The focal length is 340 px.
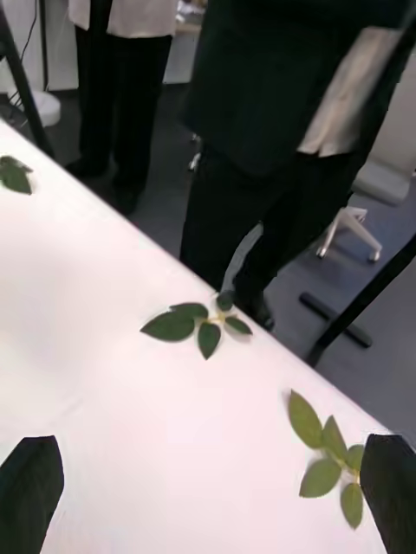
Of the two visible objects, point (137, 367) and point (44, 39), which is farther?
point (44, 39)

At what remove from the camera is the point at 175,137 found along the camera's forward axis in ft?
8.27

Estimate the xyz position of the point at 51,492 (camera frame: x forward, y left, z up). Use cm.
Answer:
(9.1, 4.1, -5.8)

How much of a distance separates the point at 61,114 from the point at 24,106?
1432mm

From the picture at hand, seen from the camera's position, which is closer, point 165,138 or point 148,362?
point 148,362

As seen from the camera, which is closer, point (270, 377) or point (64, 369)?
point (64, 369)

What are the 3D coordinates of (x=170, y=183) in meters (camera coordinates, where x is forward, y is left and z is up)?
(2.085, 0.203, 0.583)

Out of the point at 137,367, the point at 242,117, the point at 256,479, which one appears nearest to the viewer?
the point at 256,479

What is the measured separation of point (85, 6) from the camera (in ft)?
4.22

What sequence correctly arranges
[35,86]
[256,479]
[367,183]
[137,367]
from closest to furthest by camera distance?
[256,479] → [137,367] → [367,183] → [35,86]

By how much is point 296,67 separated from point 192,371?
471mm

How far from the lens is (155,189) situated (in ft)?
6.57

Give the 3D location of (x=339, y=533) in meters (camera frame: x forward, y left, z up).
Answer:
(0.365, -0.147, -0.278)

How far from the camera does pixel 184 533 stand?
12.91 inches

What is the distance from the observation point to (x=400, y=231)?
8.131ft

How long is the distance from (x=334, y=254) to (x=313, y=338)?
0.74 meters

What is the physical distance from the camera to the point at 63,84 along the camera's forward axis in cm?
243.5

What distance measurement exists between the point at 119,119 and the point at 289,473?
164.1 centimetres

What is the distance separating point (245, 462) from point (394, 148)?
82.98 inches

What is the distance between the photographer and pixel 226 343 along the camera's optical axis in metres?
0.49

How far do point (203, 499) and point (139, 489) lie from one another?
0.07 meters

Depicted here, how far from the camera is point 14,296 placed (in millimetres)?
449

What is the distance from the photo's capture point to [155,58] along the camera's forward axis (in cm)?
140.9
